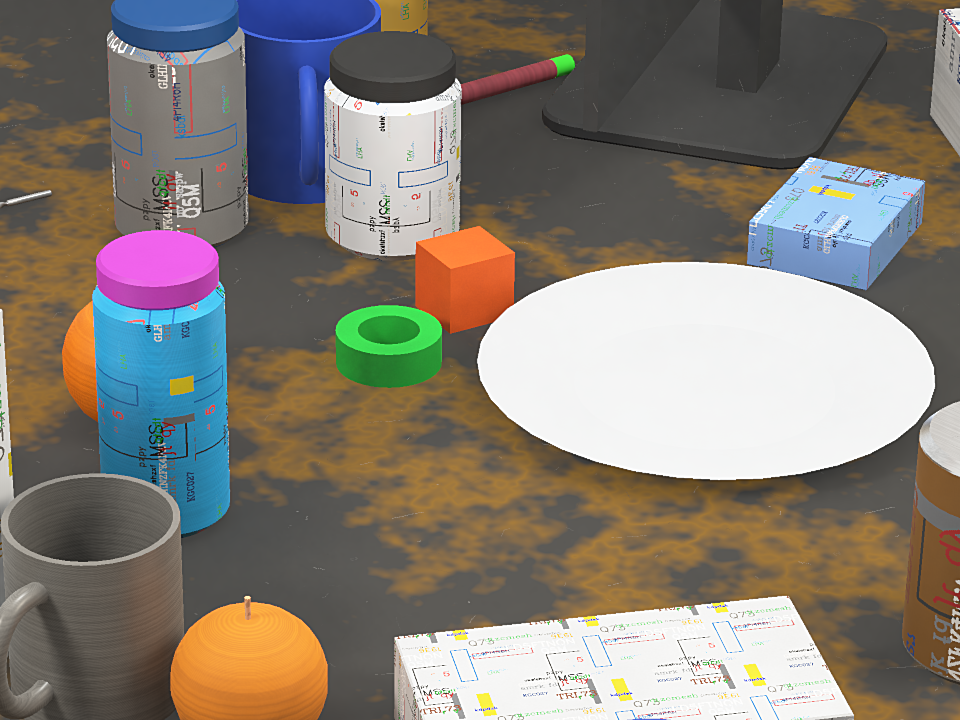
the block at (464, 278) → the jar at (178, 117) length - 18cm
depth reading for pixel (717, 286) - 175cm
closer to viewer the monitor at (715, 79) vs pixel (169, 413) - pixel (169, 413)
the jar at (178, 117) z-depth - 176cm
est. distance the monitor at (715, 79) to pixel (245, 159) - 34cm
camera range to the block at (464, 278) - 172cm
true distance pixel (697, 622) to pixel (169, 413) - 27cm
